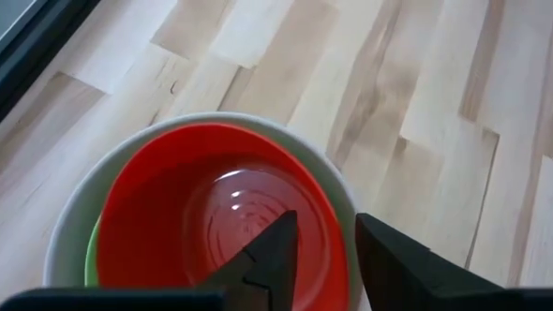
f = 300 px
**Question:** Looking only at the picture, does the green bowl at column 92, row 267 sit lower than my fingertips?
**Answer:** Yes.

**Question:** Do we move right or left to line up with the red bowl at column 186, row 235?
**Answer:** Confirmed: left.

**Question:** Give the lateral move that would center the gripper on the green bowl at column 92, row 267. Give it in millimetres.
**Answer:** From here, 109 millimetres left.

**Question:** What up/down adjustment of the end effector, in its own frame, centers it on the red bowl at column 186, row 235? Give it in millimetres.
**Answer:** Move the gripper 45 millimetres down.

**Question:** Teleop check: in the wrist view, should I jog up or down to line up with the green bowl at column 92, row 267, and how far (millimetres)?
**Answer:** A correction of 37 millimetres down.

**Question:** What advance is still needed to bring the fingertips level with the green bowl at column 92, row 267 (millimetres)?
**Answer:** Approximately 22 millimetres.

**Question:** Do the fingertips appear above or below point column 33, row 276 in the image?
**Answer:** In the image, the fingertips are above point column 33, row 276.

